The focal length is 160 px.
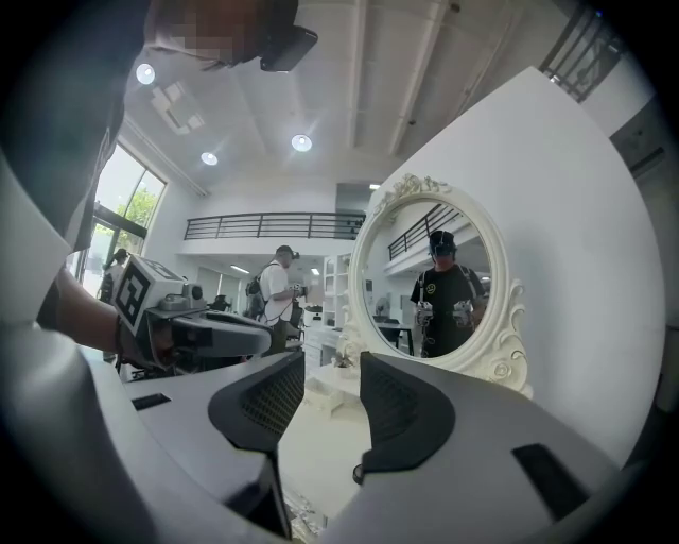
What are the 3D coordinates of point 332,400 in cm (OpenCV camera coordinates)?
(-2.2, 44.3, 46.5)

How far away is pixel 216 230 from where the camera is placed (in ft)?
14.147

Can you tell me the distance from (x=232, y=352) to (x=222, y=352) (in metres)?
0.010

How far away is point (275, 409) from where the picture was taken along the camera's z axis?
0.067 m

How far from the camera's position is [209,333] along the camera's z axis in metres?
0.120

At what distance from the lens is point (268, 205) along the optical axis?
458.9 cm

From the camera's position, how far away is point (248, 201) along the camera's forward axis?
454.6 cm

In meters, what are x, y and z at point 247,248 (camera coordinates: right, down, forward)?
(-2.675, -0.673, 4.323)

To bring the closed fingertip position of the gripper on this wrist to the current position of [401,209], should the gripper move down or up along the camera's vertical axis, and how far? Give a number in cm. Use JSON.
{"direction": "up", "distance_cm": 33.7}

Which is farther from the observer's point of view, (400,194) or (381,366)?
(400,194)

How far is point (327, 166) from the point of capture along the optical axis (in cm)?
452.4

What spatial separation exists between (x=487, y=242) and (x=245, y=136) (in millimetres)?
5659

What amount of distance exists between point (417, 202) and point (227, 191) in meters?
6.185

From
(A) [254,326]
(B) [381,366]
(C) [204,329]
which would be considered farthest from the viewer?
(A) [254,326]

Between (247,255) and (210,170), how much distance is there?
328.8 centimetres

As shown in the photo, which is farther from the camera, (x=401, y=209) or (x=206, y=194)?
(x=206, y=194)

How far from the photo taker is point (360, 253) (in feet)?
2.343

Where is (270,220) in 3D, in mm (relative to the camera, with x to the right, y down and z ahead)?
(-2082, -1527, 4520)

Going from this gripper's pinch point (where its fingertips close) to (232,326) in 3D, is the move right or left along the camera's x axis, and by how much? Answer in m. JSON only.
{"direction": "left", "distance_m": 0.097}

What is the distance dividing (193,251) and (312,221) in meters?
3.983

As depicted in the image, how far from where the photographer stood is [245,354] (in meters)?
0.139

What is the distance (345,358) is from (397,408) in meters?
0.604

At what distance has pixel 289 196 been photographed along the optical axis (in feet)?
15.409

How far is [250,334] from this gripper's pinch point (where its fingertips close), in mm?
88

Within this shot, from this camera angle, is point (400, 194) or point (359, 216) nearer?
point (400, 194)

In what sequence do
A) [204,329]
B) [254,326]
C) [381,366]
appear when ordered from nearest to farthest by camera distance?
1. [381,366]
2. [204,329]
3. [254,326]

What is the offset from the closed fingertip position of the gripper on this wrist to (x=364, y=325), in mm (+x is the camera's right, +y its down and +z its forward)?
(110, 167, 518)
